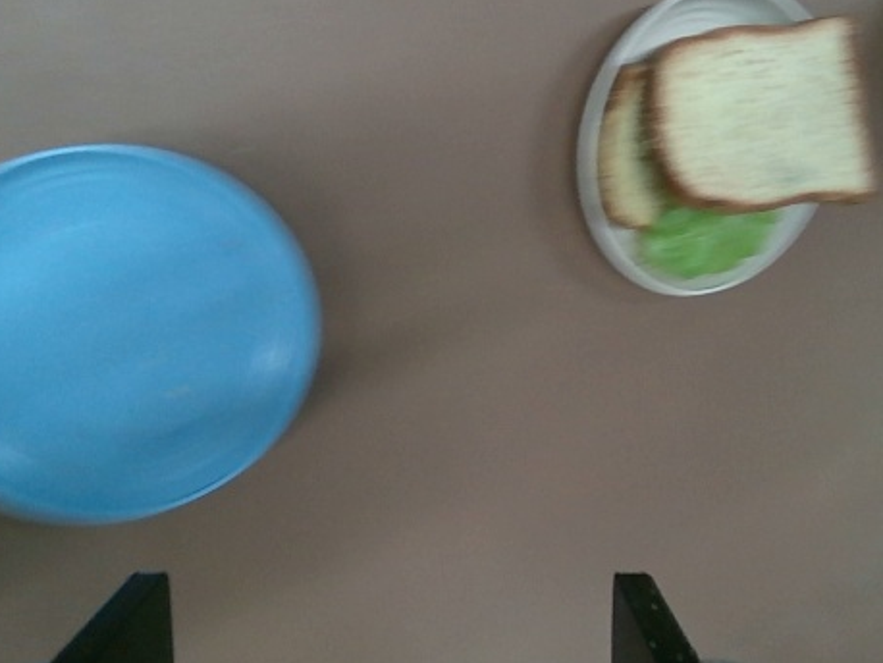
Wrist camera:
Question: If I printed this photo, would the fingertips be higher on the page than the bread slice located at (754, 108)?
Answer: No.

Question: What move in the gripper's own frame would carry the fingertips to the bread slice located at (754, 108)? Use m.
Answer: Along the gripper's own axes, the bread slice located at (754, 108) is offset from the fingertips by 0.198 m right, 0.155 m up and 0.299 m forward.

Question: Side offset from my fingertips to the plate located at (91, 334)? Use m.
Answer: The horizontal offset in the image from the tool tip to the plate located at (91, 334) is 0.173 m left.

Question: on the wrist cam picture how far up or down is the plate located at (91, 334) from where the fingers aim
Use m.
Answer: To bring the jaws onto the plate located at (91, 334) vertically in the wrist view, the gripper should travel 0.027 m up.

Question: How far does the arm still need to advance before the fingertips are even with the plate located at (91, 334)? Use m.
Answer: The approach-axis offset between the TCP and the plate located at (91, 334) is 0.227 m.

